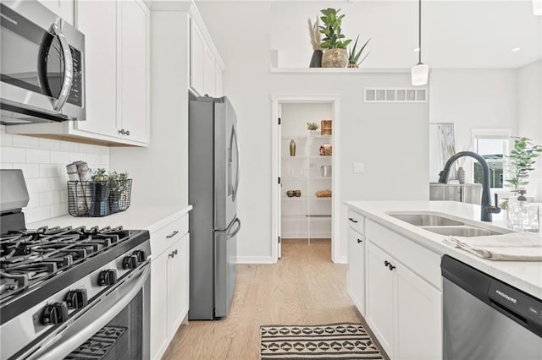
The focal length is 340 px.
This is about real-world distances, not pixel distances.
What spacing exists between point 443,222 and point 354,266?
0.78 meters

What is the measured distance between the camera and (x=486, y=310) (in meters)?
1.03

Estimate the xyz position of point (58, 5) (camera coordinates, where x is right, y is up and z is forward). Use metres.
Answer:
(-0.94, 0.77, 1.50)

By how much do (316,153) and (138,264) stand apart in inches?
183

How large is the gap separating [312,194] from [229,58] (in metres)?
2.73

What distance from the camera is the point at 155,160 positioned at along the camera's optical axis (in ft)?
8.47

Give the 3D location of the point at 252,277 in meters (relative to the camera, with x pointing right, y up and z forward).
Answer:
(-0.20, -1.07, 3.72)

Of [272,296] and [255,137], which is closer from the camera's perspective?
[272,296]

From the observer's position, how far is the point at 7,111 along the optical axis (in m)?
1.35

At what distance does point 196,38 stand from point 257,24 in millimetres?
1737

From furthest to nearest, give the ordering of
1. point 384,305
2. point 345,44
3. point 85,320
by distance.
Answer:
1. point 345,44
2. point 384,305
3. point 85,320

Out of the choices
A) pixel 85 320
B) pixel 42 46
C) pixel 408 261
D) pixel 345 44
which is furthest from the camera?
pixel 345 44

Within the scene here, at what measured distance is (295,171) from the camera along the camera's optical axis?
5.87m

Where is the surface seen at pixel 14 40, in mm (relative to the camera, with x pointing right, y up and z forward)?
(-891, 488, 1185)

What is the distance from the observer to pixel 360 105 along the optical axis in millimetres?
4309

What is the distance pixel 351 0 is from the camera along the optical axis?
4.80 m

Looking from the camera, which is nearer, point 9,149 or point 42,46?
point 42,46

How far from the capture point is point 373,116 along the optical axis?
14.1 ft

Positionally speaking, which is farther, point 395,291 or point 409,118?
point 409,118

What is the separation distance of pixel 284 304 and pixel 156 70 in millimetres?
2193

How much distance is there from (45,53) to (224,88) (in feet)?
10.0

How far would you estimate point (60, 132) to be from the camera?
1.62 metres

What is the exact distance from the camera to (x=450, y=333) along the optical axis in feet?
4.03
